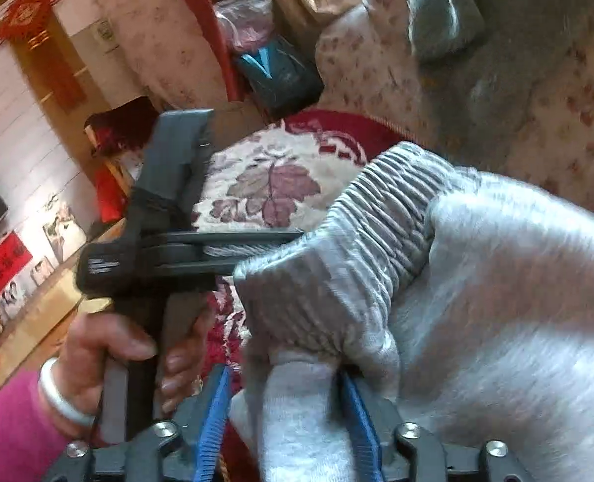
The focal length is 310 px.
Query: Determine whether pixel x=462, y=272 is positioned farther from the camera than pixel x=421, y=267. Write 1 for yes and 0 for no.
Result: 0
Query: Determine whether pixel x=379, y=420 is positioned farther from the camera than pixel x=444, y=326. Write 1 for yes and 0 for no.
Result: 0
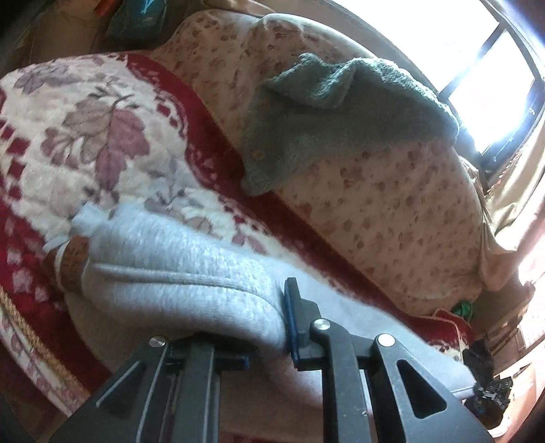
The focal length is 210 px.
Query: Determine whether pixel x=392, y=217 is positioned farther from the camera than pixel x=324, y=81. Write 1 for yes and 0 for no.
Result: 1
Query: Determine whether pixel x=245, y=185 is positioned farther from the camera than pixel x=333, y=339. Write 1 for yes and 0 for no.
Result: 1
